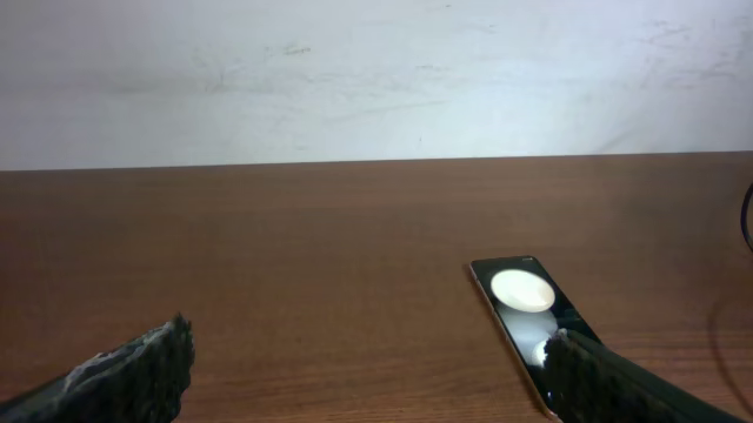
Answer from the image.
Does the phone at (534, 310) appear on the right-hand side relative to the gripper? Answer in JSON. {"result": true}
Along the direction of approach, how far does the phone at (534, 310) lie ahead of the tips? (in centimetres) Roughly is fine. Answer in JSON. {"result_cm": 18}
